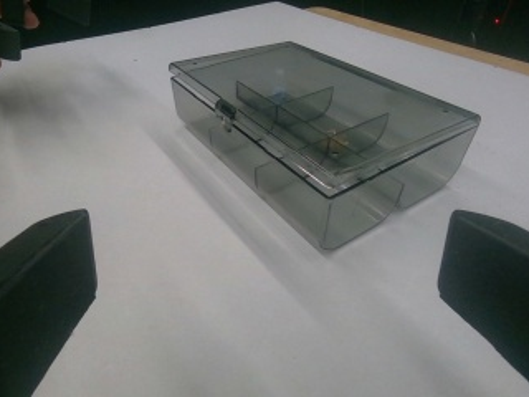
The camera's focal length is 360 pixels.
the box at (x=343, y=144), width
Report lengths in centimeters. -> Around 19.5 centimeters across.
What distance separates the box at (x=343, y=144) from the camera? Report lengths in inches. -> 9.9 inches from the camera.
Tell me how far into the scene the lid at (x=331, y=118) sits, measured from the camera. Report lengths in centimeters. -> Depth: 30.9 centimeters.
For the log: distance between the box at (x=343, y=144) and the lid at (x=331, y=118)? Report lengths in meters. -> It comes to 0.065 meters.
